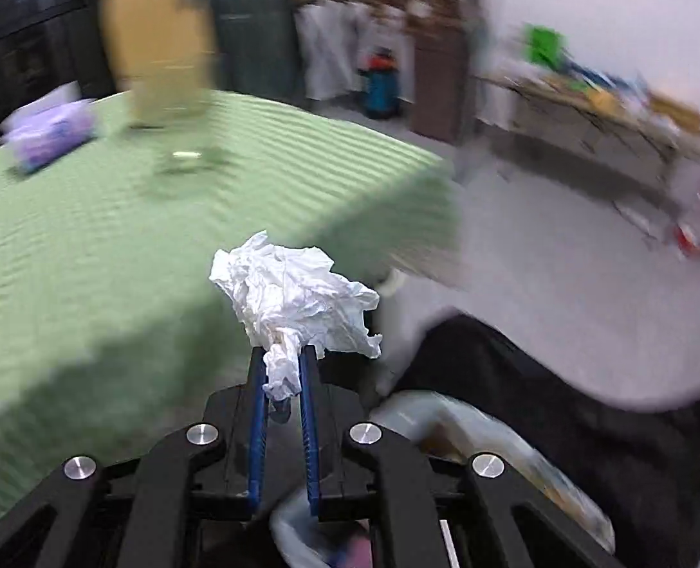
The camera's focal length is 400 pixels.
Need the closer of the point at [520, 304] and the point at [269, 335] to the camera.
the point at [269, 335]

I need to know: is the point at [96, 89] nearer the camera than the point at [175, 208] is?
no

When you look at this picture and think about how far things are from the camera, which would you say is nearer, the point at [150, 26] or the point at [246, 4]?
the point at [150, 26]

